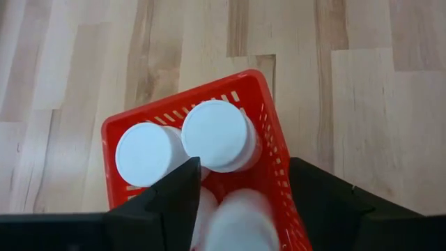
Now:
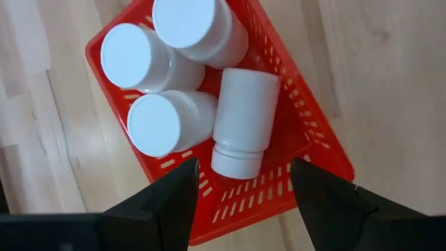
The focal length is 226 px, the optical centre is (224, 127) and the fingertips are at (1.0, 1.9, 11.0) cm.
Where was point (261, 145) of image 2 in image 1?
out of view
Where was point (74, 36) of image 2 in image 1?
[95, 92]
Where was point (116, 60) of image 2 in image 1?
[131, 155]
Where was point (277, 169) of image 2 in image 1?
out of view
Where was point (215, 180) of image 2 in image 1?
out of view
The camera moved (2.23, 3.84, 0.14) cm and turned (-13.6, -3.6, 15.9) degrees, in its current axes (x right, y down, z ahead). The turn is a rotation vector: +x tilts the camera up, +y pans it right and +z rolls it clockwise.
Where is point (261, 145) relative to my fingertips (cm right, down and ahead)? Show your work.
In image 1: out of view, so can't triangulate
Depth by eye: about 14.7 cm
Right of the camera = (x - centre x) * depth / focal length = (261 - 224) * 14.7 / 226 = 2.4 cm
Down from the camera = (y - centre y) * depth / focal length = (145 - 127) * 14.7 / 226 = 1.2 cm
From the fingertips = (right, down, depth) - fingertips = (2.4, 1.2, 14.7) - (1.0, 1.9, 11.0) = (1.4, -0.7, 3.7) cm
Between the fingers? no
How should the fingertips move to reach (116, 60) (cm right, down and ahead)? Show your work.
In image 1: (131, 155)
Lens distortion: small
Corrected for the turn = (131, 155) rotated by (13.6, 3.6, -15.9) degrees = (152, 123)
Parallax in y = 123 - 60 = 63 px
Pixels from centre = 123 - 127 = -4 px
Depth = (focal length * move down - pixels from centre * move ahead) / parallax = (226 * 3.84 - (-4) * 0.14) / 63 = (867.84 - (-0.56)) / 63 = 868.4 / 63 = 13.8 cm
Right of the camera: about -6.7 cm
Down from the camera: about -4.2 cm
From the fingertips = (right, down, depth) - fingertips = (-6.7, -4.2, 13.8) - (1.0, 1.9, 11.0) = (-7.7, -6.1, 2.8) cm
Between the fingers? no
